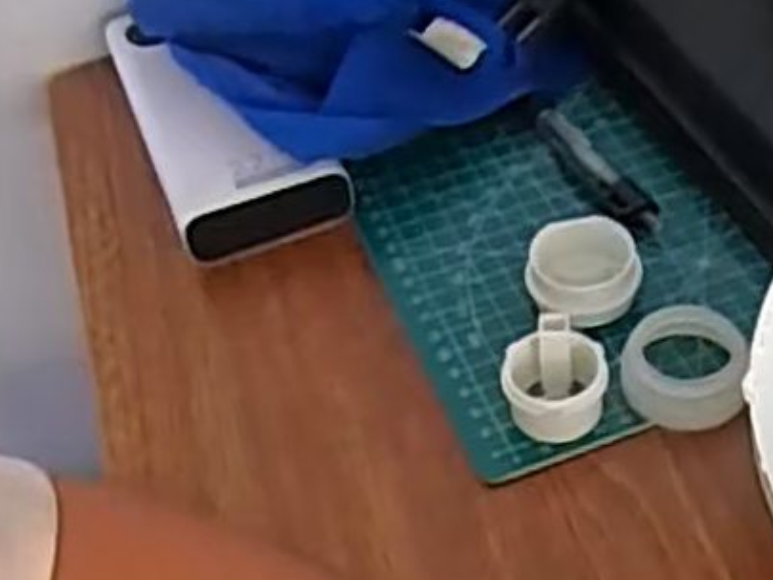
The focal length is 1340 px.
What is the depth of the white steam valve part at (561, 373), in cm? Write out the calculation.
Edges: (554, 315), (554, 447)
Actual size ≈ 4.5 cm
Size in pixels = 447 - 315 = 132 px
Distance = focal length × actual size / size in pixels = 1340 × 4.5 / 132 = 45.7 cm
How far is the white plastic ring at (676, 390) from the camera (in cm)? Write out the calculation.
Edges: (683, 304), (684, 434)
Actual size ≈ 4.5 cm
Size in pixels = √((684 - 683)² + (434 - 304)²) = 130 px
Distance = focal length × actual size / size in pixels = 1340 × 4.5 / 130 = 46.4 cm
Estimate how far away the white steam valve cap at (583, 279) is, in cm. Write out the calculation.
Edges: (524, 272), (643, 272)
Actual size ≈ 4.4 cm
Size in pixels = 643 - 524 = 119 px
Distance = focal length × actual size / size in pixels = 1340 × 4.4 / 119 = 49.5 cm
